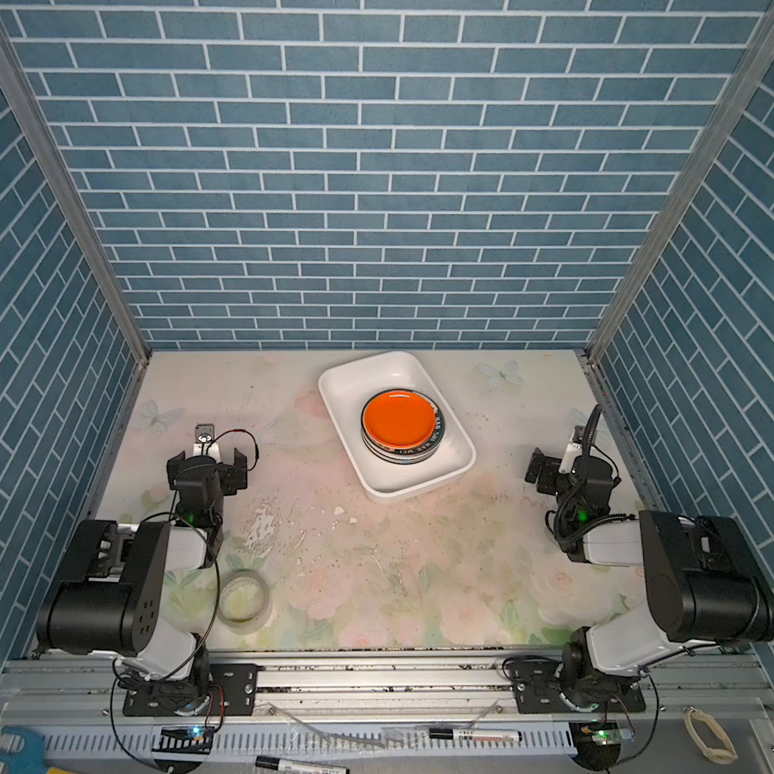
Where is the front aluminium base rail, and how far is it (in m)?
(398, 713), 0.741 m
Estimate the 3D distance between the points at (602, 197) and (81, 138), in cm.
101.2
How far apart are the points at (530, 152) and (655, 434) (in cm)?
65.0
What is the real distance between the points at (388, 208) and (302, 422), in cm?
50.7
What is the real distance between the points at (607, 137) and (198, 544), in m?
1.00
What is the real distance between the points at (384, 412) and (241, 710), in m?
0.60
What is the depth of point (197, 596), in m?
0.85
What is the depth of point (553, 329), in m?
1.25
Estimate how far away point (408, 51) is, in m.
0.77
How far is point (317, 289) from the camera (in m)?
1.14
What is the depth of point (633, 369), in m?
1.12
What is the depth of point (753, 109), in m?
0.80
